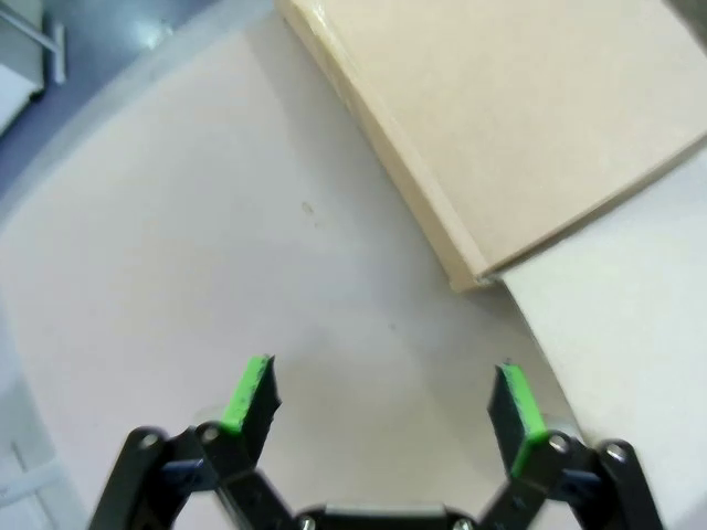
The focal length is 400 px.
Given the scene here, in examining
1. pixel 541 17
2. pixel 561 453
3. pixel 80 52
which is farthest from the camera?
pixel 80 52

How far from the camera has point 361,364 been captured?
0.787 feet

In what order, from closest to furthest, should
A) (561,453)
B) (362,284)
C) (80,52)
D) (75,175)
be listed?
(561,453) < (362,284) < (75,175) < (80,52)

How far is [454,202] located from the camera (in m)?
0.132

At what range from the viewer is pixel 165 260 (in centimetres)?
26.6

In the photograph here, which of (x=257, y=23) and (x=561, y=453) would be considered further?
(x=257, y=23)

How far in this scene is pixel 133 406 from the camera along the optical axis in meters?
0.264

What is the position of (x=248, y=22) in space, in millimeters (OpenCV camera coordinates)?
(-86, -201, 274)

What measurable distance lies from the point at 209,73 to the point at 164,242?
0.449ft

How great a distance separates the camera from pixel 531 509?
72 mm

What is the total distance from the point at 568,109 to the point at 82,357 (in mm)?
365

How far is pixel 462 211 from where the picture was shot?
0.131 metres

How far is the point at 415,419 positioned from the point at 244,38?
0.305 m

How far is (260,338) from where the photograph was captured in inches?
9.88

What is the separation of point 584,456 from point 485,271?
0.222 feet

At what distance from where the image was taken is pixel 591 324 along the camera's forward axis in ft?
0.386

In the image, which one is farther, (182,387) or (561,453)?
(182,387)

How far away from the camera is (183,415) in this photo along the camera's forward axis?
0.841 ft

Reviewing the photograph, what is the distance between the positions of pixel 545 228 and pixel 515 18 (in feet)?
0.294

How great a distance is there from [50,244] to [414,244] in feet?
1.037

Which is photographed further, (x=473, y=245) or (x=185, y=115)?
(x=185, y=115)

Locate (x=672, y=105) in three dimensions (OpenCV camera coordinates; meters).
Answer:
(0.135, -0.070, 0.120)

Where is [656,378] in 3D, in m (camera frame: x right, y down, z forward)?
(0.107, 0.038, 0.110)
